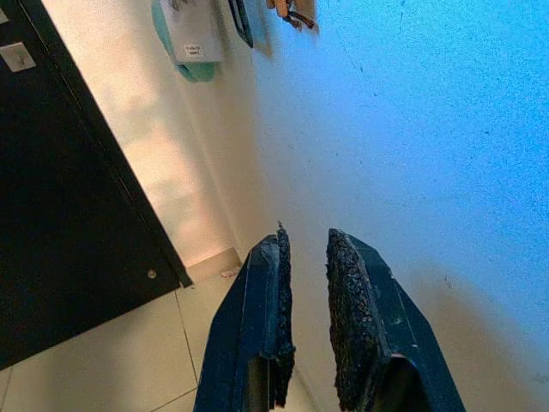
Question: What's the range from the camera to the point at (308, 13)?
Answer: I'd estimate 19.4 centimeters.

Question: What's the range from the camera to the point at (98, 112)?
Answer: I'd estimate 83.7 centimeters.

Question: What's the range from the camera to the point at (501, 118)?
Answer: I'd estimate 10.7 centimeters.

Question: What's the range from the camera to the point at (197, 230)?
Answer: I'd estimate 108.2 centimeters.

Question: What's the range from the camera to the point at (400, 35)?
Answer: I'd estimate 13.5 centimeters.

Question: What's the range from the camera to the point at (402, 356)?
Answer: I'd estimate 6.7 centimeters.

